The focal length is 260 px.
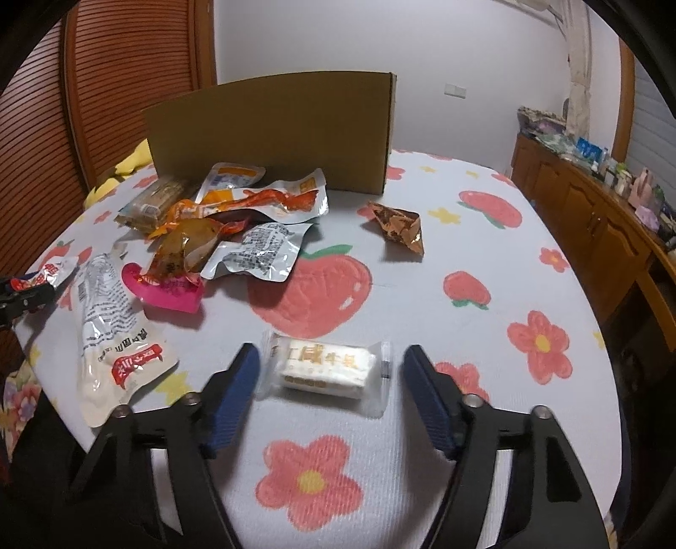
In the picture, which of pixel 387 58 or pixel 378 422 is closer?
pixel 378 422

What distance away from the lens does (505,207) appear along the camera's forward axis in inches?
9.41

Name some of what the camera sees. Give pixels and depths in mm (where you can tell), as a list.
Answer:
- tall cardboard box (275,126): 212 mm
- small white wrapped snack bar (325,367): 106 mm
- long white pouch (110,330): 120 mm
- wooden cabinet (592,220)
- brown foil packet (399,225): 180 mm

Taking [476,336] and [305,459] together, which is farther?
[476,336]

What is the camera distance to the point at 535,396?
9.8cm

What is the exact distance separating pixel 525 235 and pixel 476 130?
79.21 inches

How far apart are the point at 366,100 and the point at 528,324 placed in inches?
8.23

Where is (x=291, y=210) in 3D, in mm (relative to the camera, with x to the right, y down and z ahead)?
(-31, -54, 198)

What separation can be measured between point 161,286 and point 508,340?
0.704 ft

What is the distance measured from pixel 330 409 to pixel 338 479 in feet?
0.110

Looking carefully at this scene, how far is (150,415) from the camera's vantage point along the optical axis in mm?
61

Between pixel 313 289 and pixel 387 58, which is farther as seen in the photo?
pixel 387 58

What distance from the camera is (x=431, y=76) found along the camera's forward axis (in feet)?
4.512

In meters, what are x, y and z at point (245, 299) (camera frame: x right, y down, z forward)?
(-0.053, 0.012, 0.153)

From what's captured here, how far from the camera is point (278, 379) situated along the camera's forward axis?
10.6 centimetres

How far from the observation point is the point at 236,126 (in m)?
0.217

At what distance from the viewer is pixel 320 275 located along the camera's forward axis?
16.7cm

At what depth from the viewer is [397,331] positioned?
13.6 centimetres
